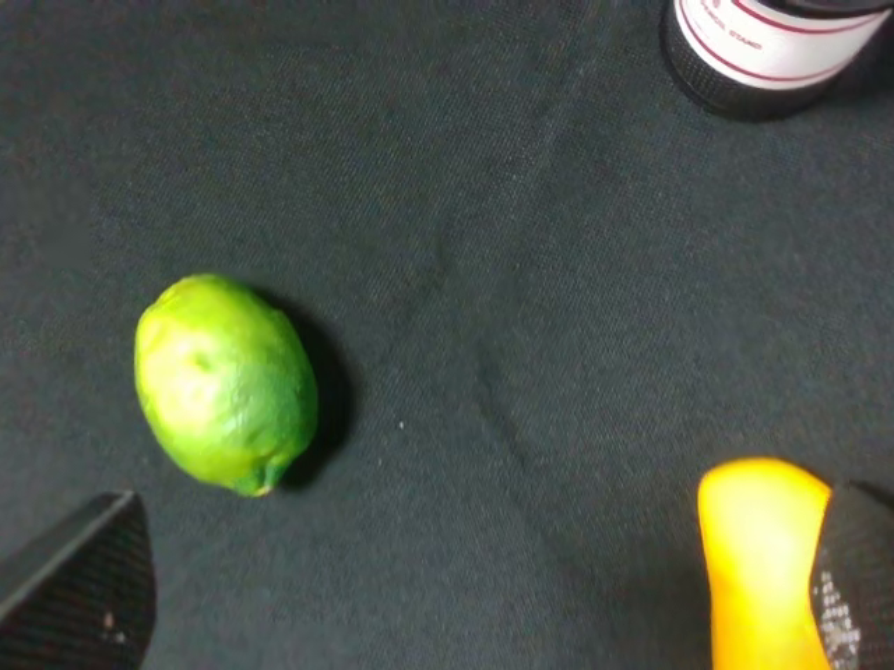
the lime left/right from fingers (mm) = left 84
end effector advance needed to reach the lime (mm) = 166
